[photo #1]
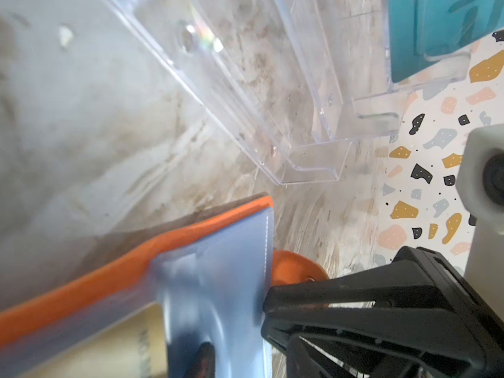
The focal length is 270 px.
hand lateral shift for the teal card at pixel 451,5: right 75 mm
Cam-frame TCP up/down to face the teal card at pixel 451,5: up
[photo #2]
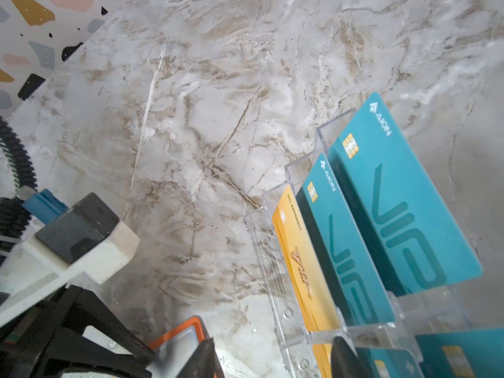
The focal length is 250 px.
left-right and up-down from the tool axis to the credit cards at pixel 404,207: right 58 mm, then up 42 mm
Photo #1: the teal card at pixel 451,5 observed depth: 98 mm
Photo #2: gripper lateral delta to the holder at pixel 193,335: left 71 mm
